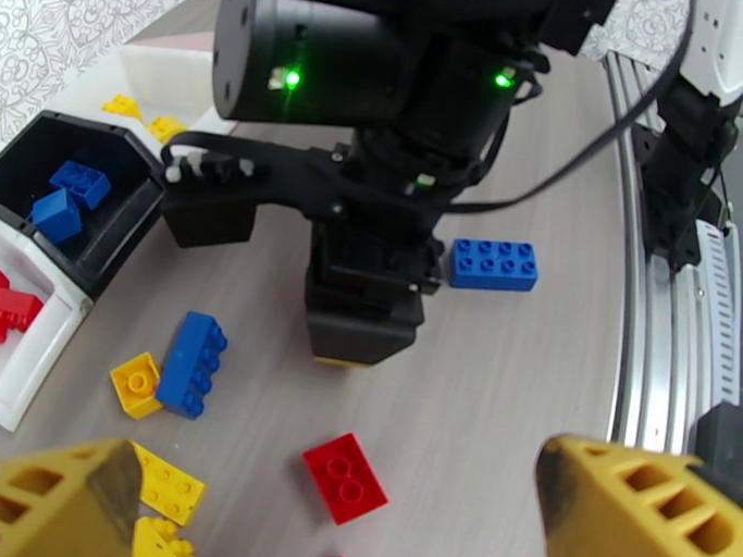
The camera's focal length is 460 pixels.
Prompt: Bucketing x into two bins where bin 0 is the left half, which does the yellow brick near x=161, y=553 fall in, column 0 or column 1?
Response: Column 0.

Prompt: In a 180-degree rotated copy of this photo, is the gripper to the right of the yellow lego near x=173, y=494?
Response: No.

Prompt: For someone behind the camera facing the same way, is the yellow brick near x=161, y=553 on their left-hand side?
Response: Yes.

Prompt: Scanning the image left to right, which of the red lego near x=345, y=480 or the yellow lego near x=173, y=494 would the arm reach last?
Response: The red lego.

